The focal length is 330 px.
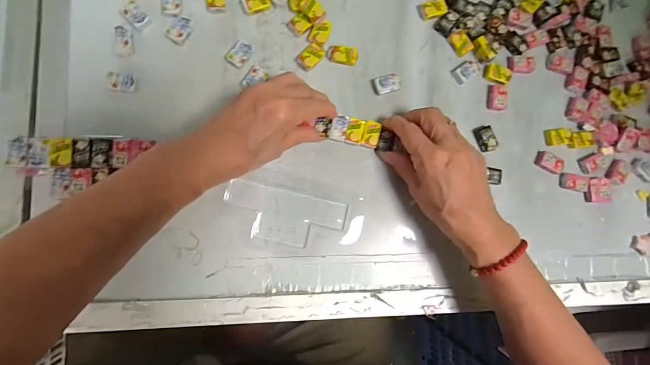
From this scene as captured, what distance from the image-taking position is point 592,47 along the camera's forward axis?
0.38 meters

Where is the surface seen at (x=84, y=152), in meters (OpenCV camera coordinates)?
(-0.210, -0.026, 0.290)

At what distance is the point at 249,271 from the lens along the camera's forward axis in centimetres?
31.7

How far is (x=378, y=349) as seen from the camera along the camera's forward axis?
0.44 m

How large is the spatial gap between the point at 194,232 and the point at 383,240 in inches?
7.19

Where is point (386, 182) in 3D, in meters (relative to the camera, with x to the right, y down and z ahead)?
(0.062, 0.000, 0.335)

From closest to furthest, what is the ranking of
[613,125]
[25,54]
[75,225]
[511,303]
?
1. [75,225]
2. [511,303]
3. [25,54]
4. [613,125]

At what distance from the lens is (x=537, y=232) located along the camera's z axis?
36.2cm

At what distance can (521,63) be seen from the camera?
36.3cm

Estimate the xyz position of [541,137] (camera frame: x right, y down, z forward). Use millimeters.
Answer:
(239, -50, 367)

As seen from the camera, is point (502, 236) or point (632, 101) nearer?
point (502, 236)

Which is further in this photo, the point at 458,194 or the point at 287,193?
the point at 287,193

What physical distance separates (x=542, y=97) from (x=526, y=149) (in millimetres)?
65

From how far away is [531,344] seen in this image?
261mm

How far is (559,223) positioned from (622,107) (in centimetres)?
15.4

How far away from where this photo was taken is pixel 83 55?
0.32 meters

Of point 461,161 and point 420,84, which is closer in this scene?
point 461,161

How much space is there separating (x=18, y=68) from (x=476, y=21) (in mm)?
459

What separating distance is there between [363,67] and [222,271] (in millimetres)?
248

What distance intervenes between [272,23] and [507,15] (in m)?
0.26

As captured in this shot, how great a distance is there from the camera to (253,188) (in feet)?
1.06

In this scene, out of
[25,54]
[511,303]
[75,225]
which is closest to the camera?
[75,225]

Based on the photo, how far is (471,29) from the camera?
1.180 feet
